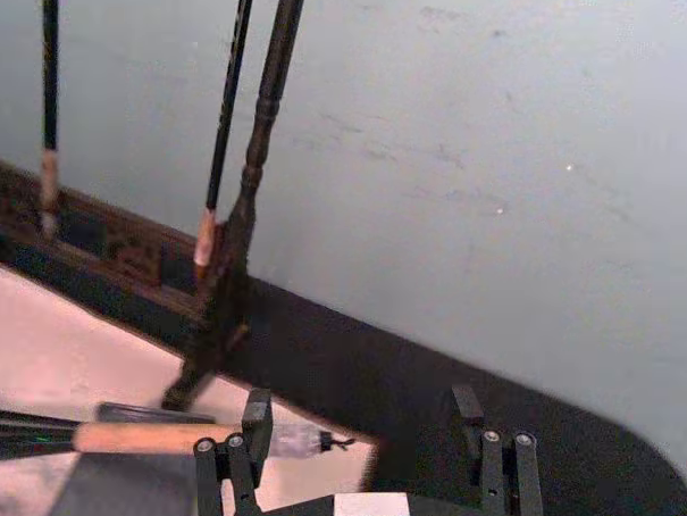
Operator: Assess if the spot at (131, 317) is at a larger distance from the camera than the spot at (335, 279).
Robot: no
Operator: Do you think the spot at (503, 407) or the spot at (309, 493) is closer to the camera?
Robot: the spot at (309, 493)
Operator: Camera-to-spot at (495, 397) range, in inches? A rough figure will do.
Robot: about 16 inches
